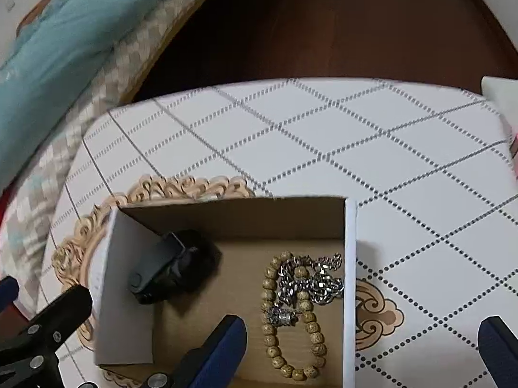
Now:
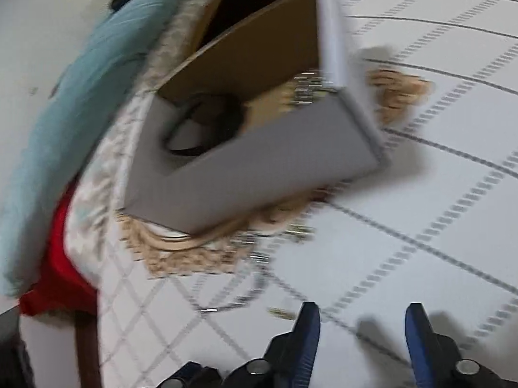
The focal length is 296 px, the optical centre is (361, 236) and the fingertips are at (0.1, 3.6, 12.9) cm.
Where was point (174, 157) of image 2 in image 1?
[137, 304]
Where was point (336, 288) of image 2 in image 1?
out of view
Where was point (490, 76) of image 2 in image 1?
[451, 318]
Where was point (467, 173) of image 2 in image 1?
out of view
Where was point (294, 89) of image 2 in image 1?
[276, 272]
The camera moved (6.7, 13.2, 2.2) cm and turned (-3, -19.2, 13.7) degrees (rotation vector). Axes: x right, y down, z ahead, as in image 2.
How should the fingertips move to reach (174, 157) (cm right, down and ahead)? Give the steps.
Match in image 1: (137, 304)
Lens distortion: too large to triangulate
Depth ~ 20.9 cm
Right of the camera ~ -16.0 cm
Down from the camera ~ -6.8 cm
Offset = (right, down, depth) - fingertips = (-16.0, -6.8, 20.9) - (0.1, 3.6, 12.9) = (-16.1, -10.4, 8.0) cm
Between the fingers? no
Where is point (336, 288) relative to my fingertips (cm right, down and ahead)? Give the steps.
Match in image 1: out of view, so can't triangulate
Depth ~ 16.1 cm
Right of the camera = (x - centre x) * depth / focal length = (336 - 361) * 16.1 / 296 = -1.4 cm
Down from the camera = (y - centre y) * depth / focal length = (288 - 236) * 16.1 / 296 = 2.8 cm
Offset = (right, down, depth) - fingertips = (-1.4, 2.8, 16.1) - (0.1, 3.6, 12.9) = (-1.5, -0.8, 3.2) cm
Between the fingers? no
